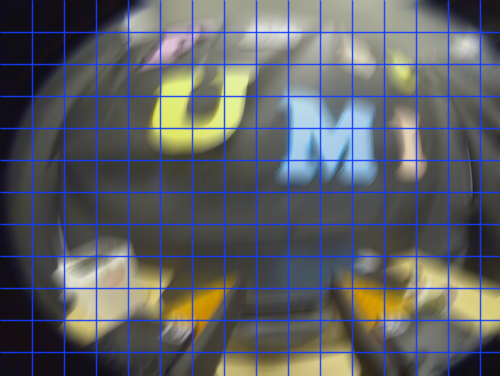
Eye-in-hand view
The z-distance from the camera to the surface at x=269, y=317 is 163 mm.
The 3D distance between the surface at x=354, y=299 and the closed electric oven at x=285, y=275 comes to 164 mm.
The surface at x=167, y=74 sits 537 mm from the camera.
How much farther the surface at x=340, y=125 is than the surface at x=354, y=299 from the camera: 463 mm.
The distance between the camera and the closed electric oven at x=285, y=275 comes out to 235 mm.
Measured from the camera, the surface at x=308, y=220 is 534 mm away.
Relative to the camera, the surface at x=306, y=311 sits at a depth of 162 mm.
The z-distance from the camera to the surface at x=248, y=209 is 530 mm.
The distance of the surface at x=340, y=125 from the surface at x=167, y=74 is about 683 mm.
